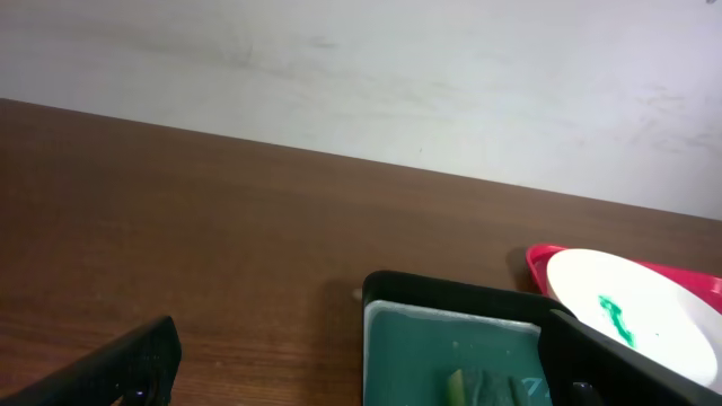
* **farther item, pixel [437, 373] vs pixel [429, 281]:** Pixel [429, 281].
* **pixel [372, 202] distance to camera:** 0.519 metres.
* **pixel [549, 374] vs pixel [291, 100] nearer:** Pixel [549, 374].
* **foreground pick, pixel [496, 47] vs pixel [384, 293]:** Pixel [384, 293].
